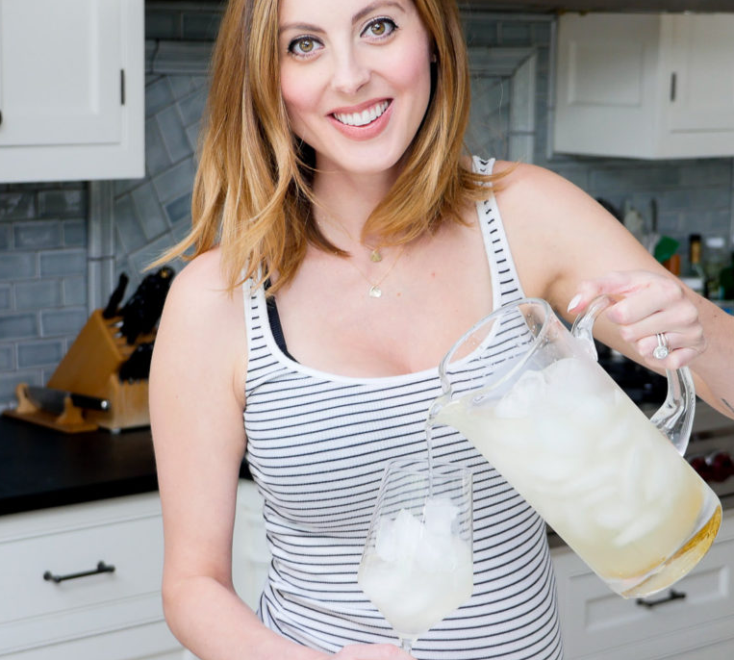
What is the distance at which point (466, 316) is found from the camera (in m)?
1.42

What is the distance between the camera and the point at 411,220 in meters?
1.42

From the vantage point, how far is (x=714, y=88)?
10.5 feet

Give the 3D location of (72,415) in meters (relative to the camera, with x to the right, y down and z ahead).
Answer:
(-0.55, 0.16, 2.58)

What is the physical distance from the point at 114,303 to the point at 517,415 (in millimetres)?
1740

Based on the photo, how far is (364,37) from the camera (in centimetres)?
132

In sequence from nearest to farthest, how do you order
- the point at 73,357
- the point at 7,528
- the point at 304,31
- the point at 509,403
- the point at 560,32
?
the point at 509,403, the point at 304,31, the point at 7,528, the point at 73,357, the point at 560,32

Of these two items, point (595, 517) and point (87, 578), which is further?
point (87, 578)

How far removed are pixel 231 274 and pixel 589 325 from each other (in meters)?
0.46

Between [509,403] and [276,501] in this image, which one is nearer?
[509,403]

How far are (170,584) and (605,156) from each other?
7.33 ft

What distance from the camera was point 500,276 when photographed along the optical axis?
1418 mm

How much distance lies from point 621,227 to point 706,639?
162 cm

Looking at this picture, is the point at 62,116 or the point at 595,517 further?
the point at 62,116

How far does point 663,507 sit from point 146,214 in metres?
1.95

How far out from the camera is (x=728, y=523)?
2.81 metres

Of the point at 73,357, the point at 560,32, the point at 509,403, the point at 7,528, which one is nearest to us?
the point at 509,403

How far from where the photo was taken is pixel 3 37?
2278 millimetres

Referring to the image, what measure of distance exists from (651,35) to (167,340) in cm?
205

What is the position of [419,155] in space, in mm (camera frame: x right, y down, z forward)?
(55, -183, 1421)

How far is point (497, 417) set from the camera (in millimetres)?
1007

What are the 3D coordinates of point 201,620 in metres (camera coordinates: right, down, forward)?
(-0.15, 0.27, 1.28)

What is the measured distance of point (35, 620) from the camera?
2204mm
